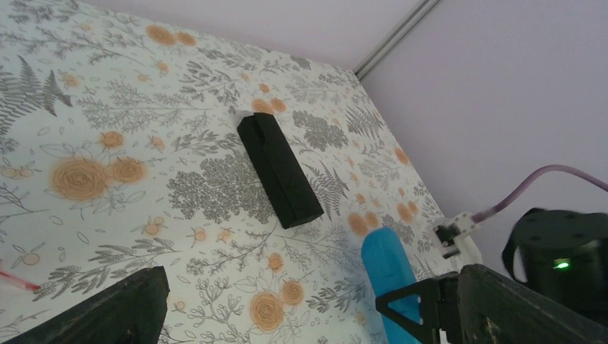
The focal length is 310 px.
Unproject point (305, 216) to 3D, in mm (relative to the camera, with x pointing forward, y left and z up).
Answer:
(383, 0, -55)

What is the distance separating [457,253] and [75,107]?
1.399 ft

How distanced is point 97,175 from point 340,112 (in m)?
0.47

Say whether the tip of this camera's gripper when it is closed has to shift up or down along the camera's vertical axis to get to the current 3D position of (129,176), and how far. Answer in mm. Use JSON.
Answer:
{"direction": "up", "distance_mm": 29}

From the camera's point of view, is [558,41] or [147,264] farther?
[558,41]

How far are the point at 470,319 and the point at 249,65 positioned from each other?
53.5 cm

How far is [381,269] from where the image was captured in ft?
1.28

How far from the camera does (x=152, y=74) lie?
402 mm

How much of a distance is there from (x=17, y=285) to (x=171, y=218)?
122 mm

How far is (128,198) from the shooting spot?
300 mm

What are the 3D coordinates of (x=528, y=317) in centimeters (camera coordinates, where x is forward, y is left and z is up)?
(6.4, -4.7, -3.1)

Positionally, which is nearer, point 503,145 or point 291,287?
point 291,287

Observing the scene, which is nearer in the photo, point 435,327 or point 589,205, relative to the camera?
point 435,327

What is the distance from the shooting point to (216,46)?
520 mm

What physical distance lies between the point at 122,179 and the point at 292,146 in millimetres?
255

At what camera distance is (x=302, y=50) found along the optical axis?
0.68 metres

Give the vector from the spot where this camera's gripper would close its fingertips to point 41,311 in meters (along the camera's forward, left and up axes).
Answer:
(0.126, 0.192, -0.067)

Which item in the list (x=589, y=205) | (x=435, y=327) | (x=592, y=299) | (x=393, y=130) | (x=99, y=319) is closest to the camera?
(x=99, y=319)

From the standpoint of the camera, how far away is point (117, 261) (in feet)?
0.87

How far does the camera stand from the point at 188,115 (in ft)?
1.32

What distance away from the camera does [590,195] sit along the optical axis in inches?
21.56

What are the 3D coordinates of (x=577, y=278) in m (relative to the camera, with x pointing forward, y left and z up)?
(0.230, -0.203, -0.080)

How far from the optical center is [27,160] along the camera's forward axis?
0.873 ft

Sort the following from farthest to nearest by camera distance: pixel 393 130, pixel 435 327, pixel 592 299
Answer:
pixel 393 130, pixel 435 327, pixel 592 299

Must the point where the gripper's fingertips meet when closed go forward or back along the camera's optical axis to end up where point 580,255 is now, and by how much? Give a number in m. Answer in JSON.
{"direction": "forward", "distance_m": 0.129}

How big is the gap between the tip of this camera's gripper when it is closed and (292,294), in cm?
27.8

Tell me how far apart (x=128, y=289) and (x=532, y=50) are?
0.75 m
